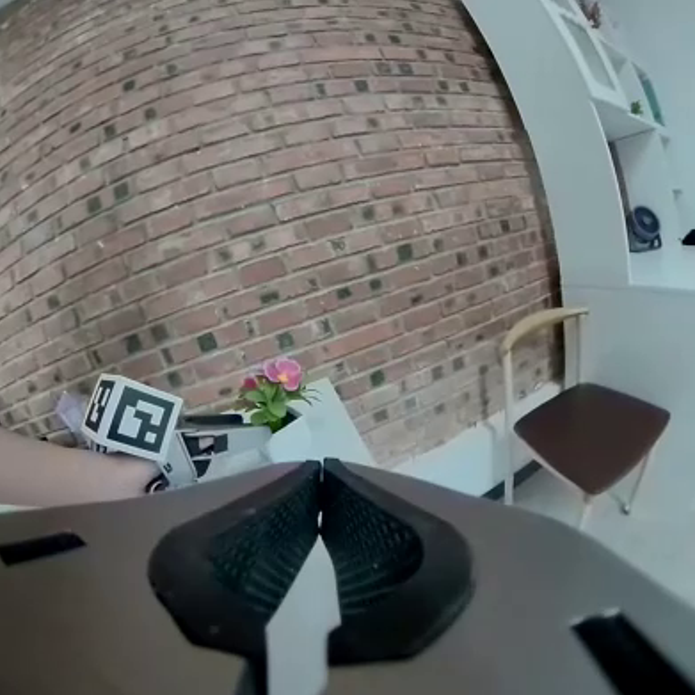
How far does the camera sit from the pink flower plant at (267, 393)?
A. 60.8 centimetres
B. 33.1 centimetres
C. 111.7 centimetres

B

